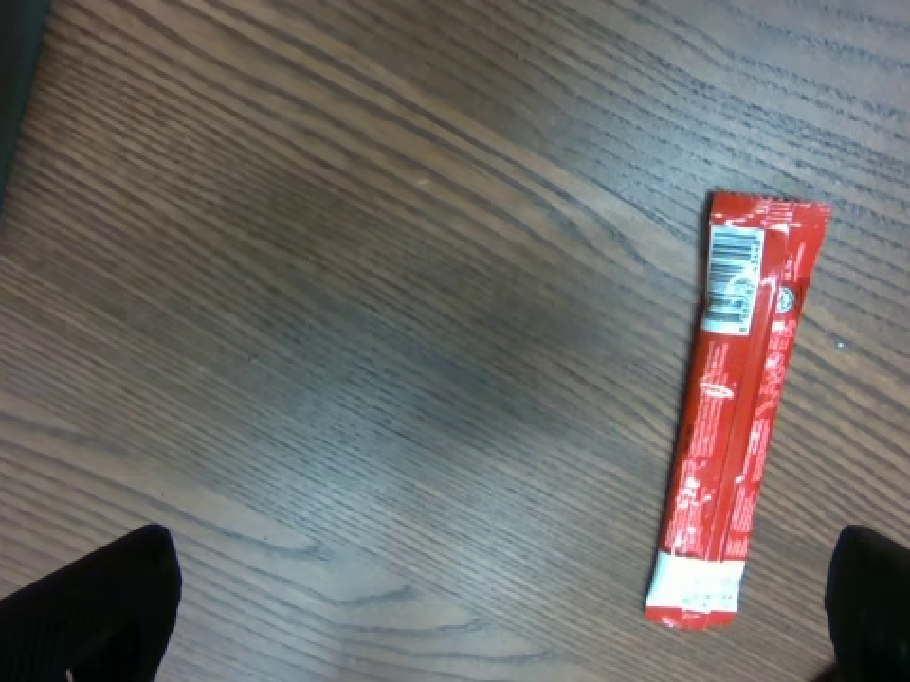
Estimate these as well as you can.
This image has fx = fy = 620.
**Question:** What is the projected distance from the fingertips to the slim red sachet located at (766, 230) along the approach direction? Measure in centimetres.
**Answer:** 11.3

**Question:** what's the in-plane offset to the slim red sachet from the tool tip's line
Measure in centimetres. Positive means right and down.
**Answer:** 8.4, -2.1

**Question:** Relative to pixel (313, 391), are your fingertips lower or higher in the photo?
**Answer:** lower

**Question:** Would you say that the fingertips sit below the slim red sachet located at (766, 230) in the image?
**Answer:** yes

